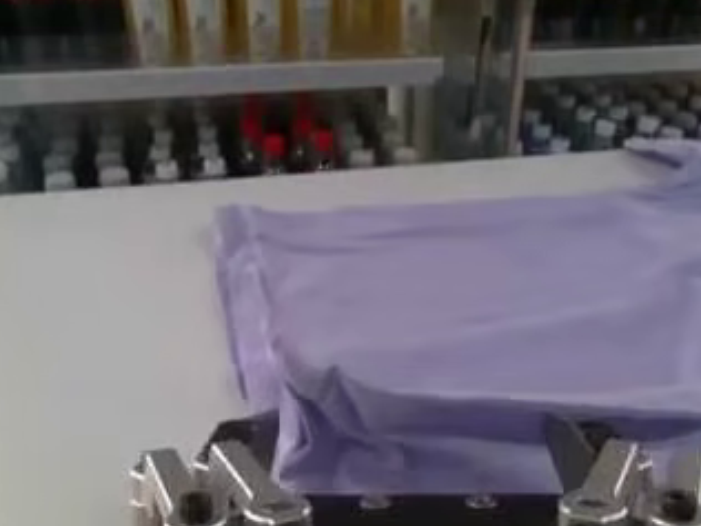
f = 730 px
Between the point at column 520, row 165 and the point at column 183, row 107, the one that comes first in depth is the point at column 520, row 165.
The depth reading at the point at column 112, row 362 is 35 centimetres.
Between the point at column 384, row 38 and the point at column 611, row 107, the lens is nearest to the point at column 384, row 38.
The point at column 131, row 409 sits 32 centimetres from the camera.
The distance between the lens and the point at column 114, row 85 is 95 centimetres.
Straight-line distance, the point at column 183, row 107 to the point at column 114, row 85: 27 centimetres.
